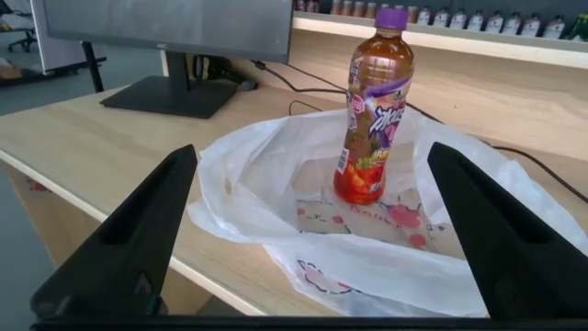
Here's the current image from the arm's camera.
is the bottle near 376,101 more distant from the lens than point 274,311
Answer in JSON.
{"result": true}
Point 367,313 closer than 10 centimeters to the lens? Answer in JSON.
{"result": false}
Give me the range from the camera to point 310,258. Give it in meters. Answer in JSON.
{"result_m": 0.253}
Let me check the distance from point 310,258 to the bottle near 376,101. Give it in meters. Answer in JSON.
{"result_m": 0.166}
